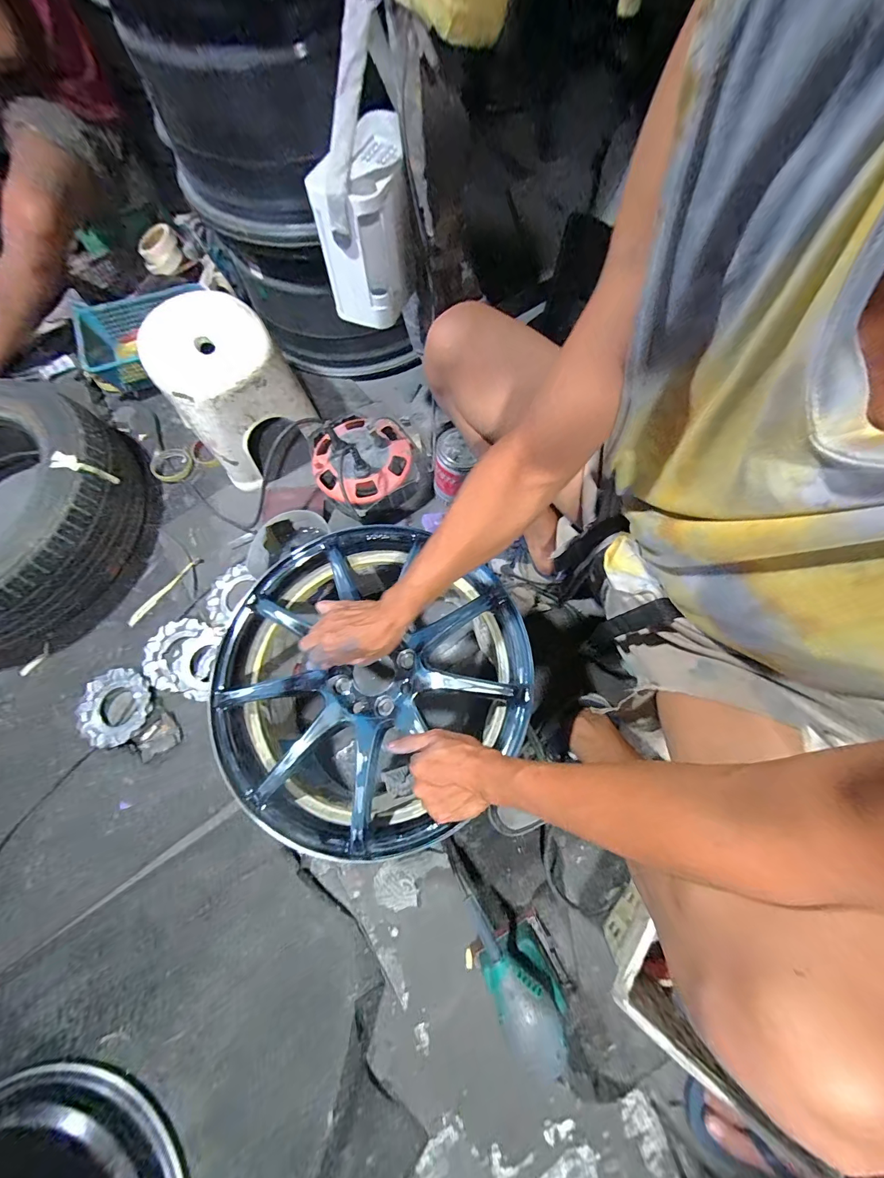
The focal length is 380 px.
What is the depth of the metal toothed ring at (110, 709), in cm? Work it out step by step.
Endpoints: (114, 668), (114, 748)
Physical span ~ 15.0 cm
Apparent span = 748 - 668 = 80 px
Distance from the camera = focal length * physical span / apparent span = 380 * 15.0 / 80 = 71.2 cm
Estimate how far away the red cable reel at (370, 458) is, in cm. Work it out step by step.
Endpoints: (311, 464), (417, 464)
Physical span ~ 22.4 cm
Apparent span = 417 - 311 = 106 px
Distance from the camera = focal length * physical span / apparent span = 380 * 22.4 / 106 = 80.3 cm
